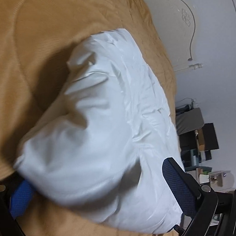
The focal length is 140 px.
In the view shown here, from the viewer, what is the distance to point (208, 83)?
1.842m

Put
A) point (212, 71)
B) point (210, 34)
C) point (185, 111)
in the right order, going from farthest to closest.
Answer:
point (185, 111) > point (212, 71) > point (210, 34)

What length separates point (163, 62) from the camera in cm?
125.8

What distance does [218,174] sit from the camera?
1.559m

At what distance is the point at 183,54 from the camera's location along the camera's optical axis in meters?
1.600

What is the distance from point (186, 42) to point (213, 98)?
1.142 metres

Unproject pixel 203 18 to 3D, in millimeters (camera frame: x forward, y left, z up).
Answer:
(1152, -1087, 1187)

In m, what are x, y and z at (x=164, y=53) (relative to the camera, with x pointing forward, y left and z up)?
(1.375, -0.529, 0.707)

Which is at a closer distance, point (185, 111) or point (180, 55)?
point (180, 55)

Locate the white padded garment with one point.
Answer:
(106,128)

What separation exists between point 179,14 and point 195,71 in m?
0.858

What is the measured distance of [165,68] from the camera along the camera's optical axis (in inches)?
50.40

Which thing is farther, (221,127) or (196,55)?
(221,127)

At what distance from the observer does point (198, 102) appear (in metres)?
2.168

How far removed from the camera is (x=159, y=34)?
57.39 inches

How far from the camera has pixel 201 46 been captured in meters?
1.449

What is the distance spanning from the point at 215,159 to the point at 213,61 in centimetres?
147.9

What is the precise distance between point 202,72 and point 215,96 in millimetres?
595
